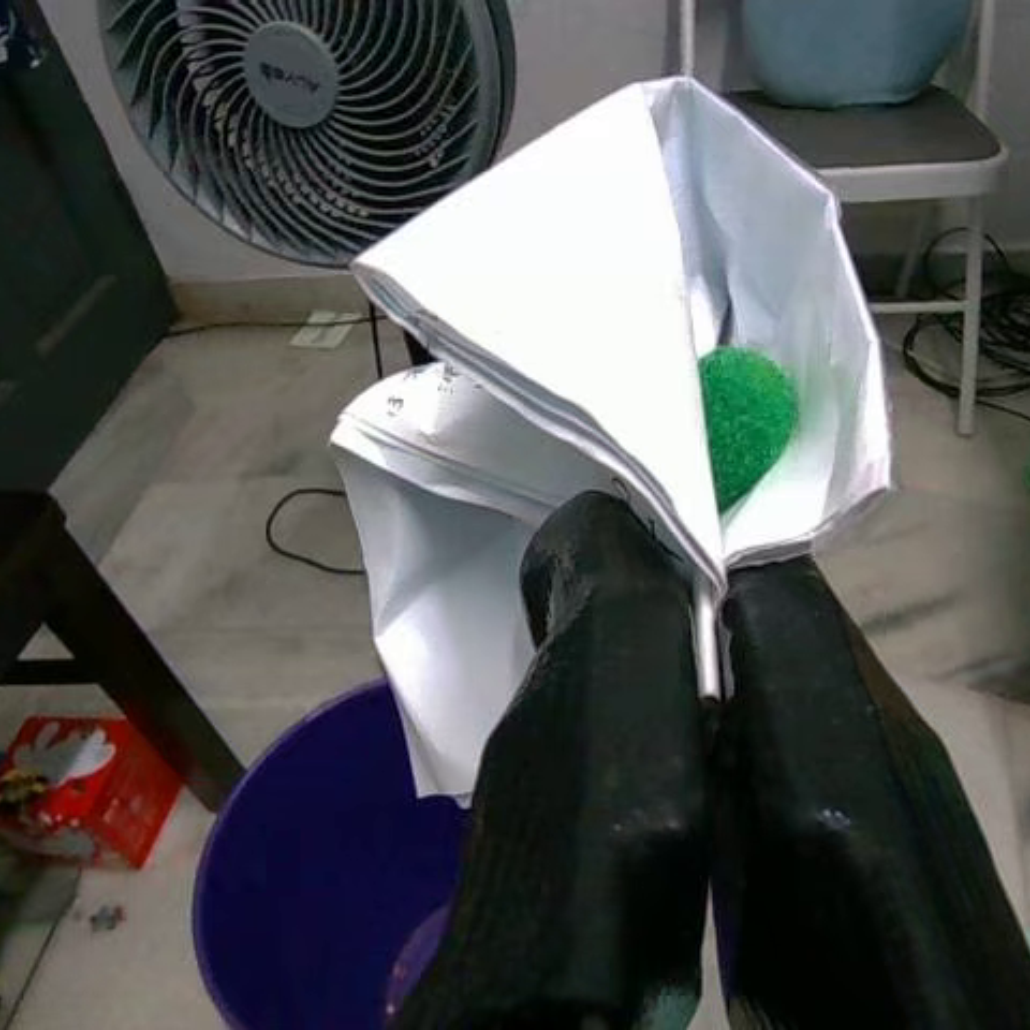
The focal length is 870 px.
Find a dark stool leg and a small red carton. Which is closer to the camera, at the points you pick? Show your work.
Dark stool leg: at (91, 621), depth ≈ 73.0 cm
Small red carton: at (82, 792), depth ≈ 84.1 cm
Depths: 73.0 < 84.1
Answer: dark stool leg
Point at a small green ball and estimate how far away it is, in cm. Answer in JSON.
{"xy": [745, 387], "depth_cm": 10.0}
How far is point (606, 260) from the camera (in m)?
0.095
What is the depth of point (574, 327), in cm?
8.8
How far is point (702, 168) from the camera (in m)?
0.116
